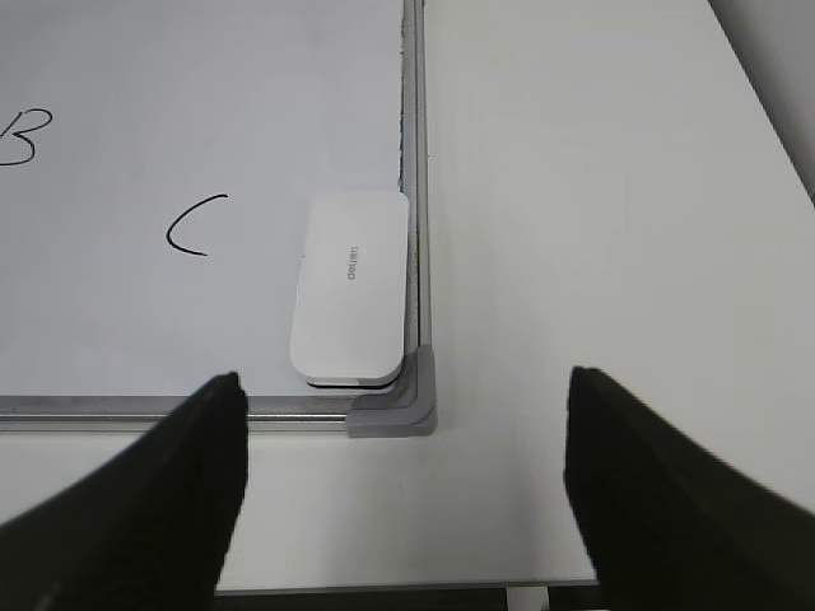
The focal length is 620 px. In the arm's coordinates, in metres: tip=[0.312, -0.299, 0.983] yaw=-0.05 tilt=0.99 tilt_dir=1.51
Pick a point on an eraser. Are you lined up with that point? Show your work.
Eraser: pixel (353, 284)
Where the gripper would land if lowered straight down: (395, 572)
Offset right in the picture ≈ -0.023 m
Offset up in the picture ≈ 0.148 m
Picture right, in the arm's axes = (cos(yaw), sin(yaw)) = (cos(-0.05), sin(-0.05)) = (0.999, -0.050)
Picture up, in the arm's axes = (-sin(yaw), cos(yaw)) = (0.050, 0.999)
Move = offset right · picture right + offset up · picture up = -0.023 · (0.999, -0.050) + 0.148 · (0.050, 0.999) = (-0.016, 0.149) m
Goal = tip + move = (0.312, -0.299) + (-0.016, 0.149) = (0.296, -0.150) m
Distance to move = √((-0.016)² + 0.149²) = 0.150 m
Lined up (within 0.02 m)? 0.150 ≥ 0.02, so no
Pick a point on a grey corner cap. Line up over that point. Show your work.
Grey corner cap: pixel (406, 405)
Where the gripper would land if lowered straight down: (395, 572)
Offset right in the picture ≈ 0.006 m
Offset up in the picture ≈ 0.079 m
Picture right, in the arm's axes = (cos(yaw), sin(yaw)) = (cos(-0.05), sin(-0.05)) = (0.999, -0.050)
Picture up, in the arm's axes = (-sin(yaw), cos(yaw)) = (0.050, 0.999)
Move = offset right · picture right + offset up · picture up = 0.006 · (0.999, -0.050) + 0.079 · (0.050, 0.999) = (0.010, 0.079) m
Goal = tip + move = (0.312, -0.299) + (0.010, 0.079) = (0.322, -0.220) m
Distance to move = √(0.010² + 0.079²) = 0.080 m
Lined up already (within 0.02 m)? 0.080 ≥ 0.02, so no
